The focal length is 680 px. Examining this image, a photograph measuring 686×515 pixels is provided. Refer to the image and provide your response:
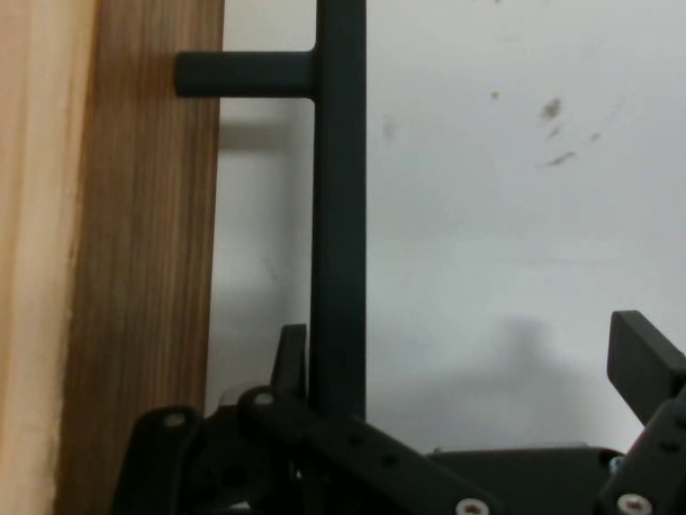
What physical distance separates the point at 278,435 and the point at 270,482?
0.012 m

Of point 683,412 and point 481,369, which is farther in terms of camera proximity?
point 481,369

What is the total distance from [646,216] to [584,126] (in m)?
0.039

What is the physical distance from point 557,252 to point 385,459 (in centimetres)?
14.8

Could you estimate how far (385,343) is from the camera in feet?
0.735

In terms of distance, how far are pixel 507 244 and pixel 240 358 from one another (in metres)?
0.099

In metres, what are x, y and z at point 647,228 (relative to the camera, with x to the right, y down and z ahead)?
(0.106, -0.010, 0.238)

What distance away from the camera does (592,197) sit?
0.240 meters

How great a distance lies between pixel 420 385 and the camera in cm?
21.9

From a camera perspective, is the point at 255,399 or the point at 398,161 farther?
the point at 398,161

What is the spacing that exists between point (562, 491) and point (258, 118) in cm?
17.7

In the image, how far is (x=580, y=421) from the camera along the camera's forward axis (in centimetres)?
22.0

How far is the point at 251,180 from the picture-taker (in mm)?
240

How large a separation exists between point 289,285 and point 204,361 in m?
0.038

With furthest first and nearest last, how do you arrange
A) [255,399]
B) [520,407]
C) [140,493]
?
[520,407] > [255,399] > [140,493]

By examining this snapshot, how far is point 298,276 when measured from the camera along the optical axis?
23.0 centimetres

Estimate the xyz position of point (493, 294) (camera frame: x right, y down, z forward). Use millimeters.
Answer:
(51, 12, 232)

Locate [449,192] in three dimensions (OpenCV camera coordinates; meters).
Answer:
(0.037, -0.023, 0.237)

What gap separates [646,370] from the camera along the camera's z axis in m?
0.161

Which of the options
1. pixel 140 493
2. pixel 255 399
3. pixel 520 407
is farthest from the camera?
pixel 520 407

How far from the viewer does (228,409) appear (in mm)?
142

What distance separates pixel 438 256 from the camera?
232mm

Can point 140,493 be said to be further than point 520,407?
No
